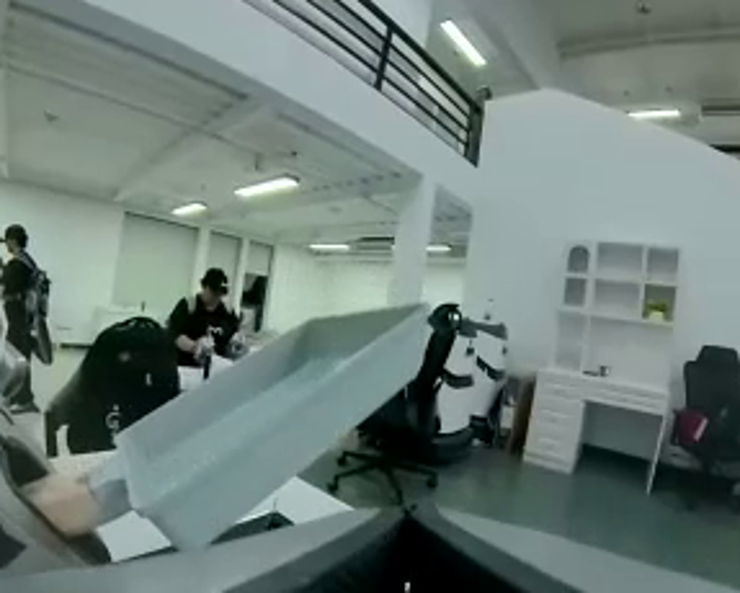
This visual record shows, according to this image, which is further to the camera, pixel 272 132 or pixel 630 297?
pixel 272 132

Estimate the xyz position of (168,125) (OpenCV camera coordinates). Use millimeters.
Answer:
(-2034, -1714, 3604)

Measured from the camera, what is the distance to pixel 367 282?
23.987 ft

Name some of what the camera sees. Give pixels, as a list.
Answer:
- pan (277, 400)

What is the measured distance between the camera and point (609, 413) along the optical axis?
116.64 inches

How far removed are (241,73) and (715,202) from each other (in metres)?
3.740

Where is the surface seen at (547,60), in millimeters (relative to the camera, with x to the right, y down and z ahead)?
(2850, -3996, 5545)

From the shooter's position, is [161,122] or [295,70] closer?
[295,70]

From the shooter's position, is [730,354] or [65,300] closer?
[730,354]

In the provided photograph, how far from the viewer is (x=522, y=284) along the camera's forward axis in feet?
11.455

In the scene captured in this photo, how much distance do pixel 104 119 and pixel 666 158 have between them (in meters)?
5.404

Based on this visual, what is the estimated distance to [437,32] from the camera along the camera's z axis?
18.215ft

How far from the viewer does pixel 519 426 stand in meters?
3.032

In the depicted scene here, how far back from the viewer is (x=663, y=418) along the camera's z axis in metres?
2.243

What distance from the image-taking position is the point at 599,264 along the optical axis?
302.3cm

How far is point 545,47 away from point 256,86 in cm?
536.4

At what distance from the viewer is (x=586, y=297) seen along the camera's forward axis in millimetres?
3044

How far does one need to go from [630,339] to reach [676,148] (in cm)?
178.3
